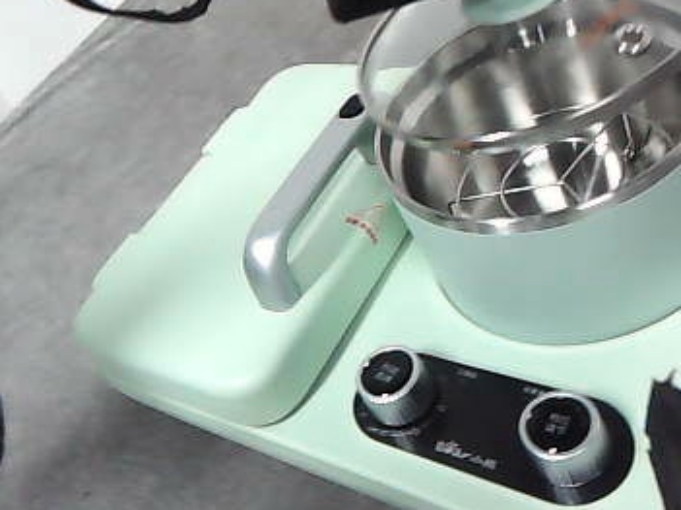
What distance along the pointing axis separates the jaws from the lid, in inches?
Close to 11.7 inches.
need to line the fingers up with the lid, which way, left or right?
Hmm, right.
